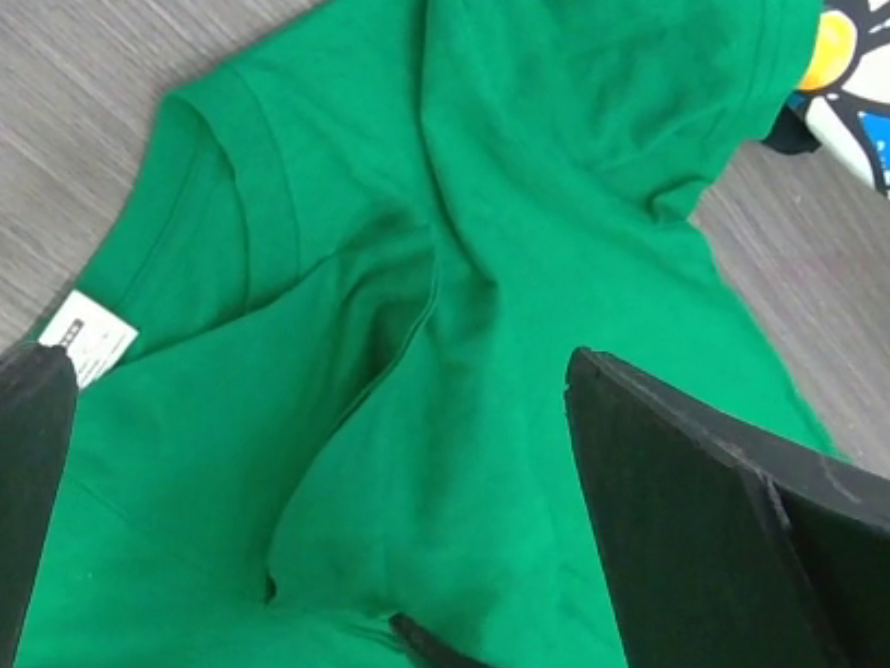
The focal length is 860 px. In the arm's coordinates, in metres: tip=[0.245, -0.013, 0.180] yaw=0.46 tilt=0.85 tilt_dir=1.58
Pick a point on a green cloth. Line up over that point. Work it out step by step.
Green cloth: at (430, 191)
Spot straight below the gripper: (109, 257)
Offset right in the picture ≈ 0.126 m
Offset up in the picture ≈ 0.020 m
Picture right, in the arm's axes = (cos(yaw), sin(yaw)) = (cos(0.46), sin(0.46)) = (0.896, 0.444)
Picture up, in the arm's axes = (-sin(yaw), cos(yaw)) = (-0.444, 0.896)
Move = offset right × picture right + offset up × picture up = 0.126 × (0.896, 0.444) + 0.020 × (-0.444, 0.896) = (0.104, 0.074) m
New position = tip + move = (0.245, -0.013) + (0.104, 0.074) = (0.349, 0.061) m
Distance to move = √(0.104² + 0.074²) = 0.128 m
Already lined up (within 0.02 m)? 0.128 ≥ 0.02, so no
